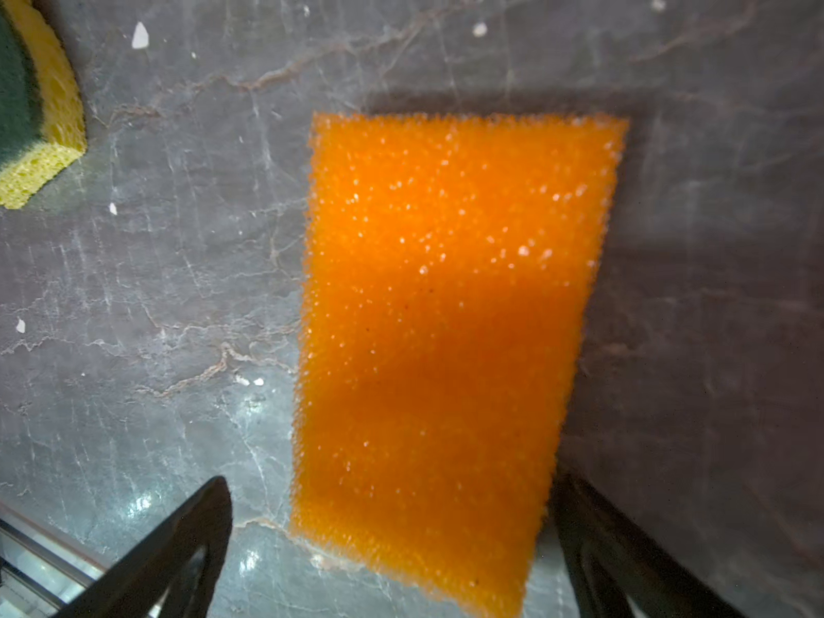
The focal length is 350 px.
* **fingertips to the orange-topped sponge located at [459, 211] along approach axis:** 1.6 centimeters
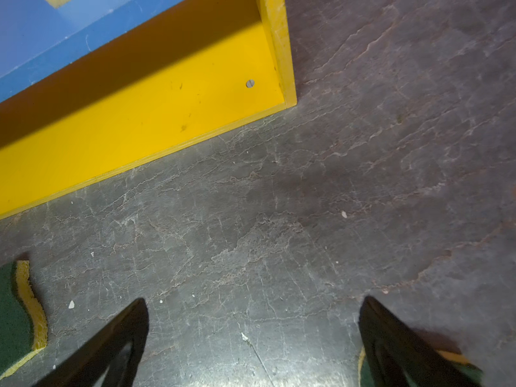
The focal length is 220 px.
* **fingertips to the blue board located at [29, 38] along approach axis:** 9.5 centimeters
